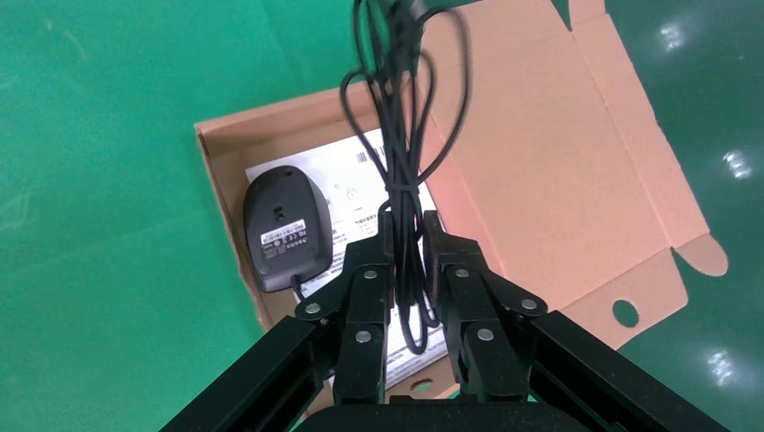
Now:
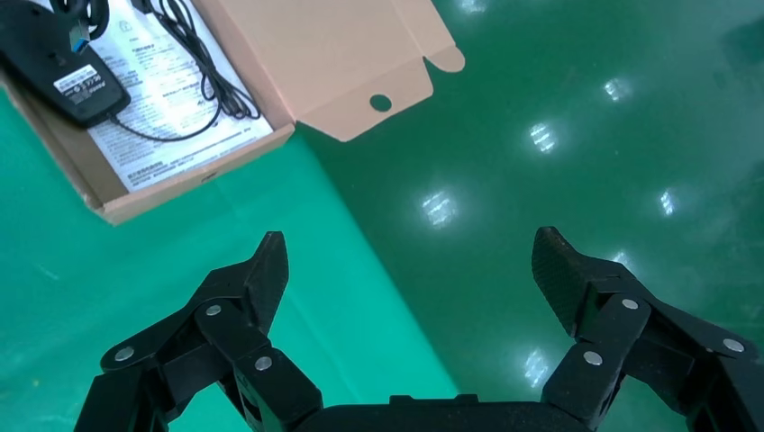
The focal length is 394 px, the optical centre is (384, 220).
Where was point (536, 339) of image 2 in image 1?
out of view
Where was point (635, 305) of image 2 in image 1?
on the gripper
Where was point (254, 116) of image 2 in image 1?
hidden
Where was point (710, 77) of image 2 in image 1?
out of view
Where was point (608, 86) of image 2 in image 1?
out of view
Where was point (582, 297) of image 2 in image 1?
on the gripper
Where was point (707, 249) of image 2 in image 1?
out of view
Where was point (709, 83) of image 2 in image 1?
out of view
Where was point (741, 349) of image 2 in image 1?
on the gripper
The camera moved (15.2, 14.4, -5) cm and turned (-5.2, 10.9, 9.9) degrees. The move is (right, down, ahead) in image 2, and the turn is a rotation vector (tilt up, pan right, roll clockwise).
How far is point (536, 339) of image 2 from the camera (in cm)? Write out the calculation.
Match in image 1: out of view, so can't triangulate
Estimated depth ≈ 52.1 cm
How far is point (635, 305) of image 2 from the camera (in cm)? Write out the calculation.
Match in image 1: it moves with the camera, so can't triangulate
Estimated depth ≈ 9.8 cm
